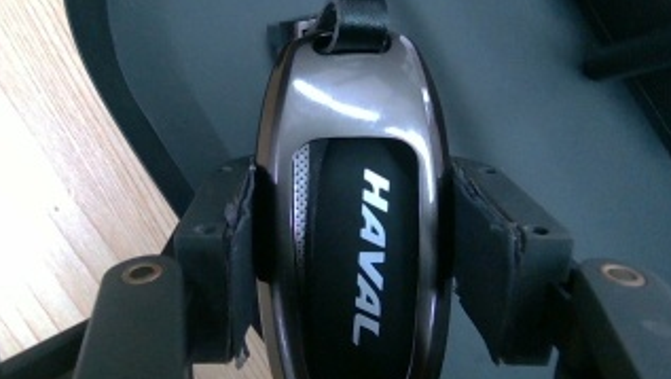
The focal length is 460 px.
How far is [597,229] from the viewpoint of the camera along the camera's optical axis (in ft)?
0.554

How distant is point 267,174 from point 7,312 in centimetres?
13.0

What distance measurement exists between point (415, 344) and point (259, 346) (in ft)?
0.297

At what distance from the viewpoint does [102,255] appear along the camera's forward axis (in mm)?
155

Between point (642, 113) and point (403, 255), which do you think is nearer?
point (403, 255)

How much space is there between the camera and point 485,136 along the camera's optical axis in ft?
0.535

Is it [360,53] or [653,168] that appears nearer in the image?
[360,53]

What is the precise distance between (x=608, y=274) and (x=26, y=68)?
17.3cm

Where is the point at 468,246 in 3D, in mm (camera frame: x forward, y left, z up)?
(82, -23, -10)

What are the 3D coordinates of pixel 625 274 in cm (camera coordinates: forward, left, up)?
(6.8, -4.1, -1.2)

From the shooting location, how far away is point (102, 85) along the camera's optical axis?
0.477 ft

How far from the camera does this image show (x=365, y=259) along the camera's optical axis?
8.5 centimetres

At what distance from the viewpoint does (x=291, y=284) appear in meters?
0.084

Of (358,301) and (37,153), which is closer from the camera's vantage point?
(358,301)

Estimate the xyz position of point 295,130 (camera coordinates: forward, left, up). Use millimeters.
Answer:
(79, 7, 10)

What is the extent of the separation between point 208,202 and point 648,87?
159 mm

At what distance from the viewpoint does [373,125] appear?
0.079 metres

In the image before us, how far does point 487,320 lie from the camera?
0.077 metres

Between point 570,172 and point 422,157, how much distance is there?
0.109 metres

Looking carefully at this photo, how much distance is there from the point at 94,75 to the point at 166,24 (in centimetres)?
2.9

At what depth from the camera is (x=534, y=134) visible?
164mm
